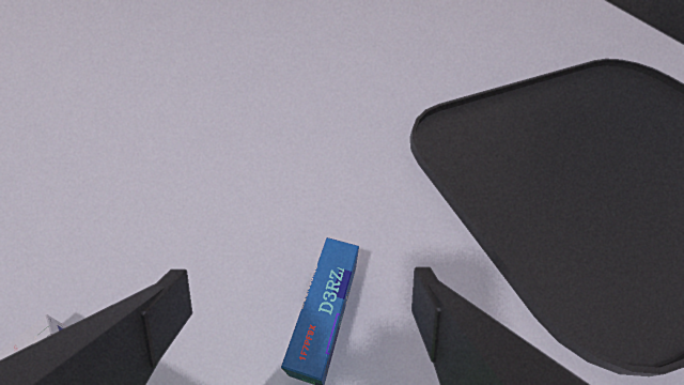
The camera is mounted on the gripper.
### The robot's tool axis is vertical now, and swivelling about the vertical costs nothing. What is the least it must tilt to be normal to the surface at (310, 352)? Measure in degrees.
0

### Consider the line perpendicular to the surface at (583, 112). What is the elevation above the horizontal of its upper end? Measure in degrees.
90

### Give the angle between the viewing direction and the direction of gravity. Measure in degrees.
37

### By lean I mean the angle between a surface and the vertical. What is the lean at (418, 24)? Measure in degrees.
90

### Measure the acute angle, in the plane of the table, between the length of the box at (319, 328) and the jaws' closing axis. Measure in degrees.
73

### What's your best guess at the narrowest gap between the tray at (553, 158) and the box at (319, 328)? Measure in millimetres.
89

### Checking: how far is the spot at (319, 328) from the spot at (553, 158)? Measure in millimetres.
246

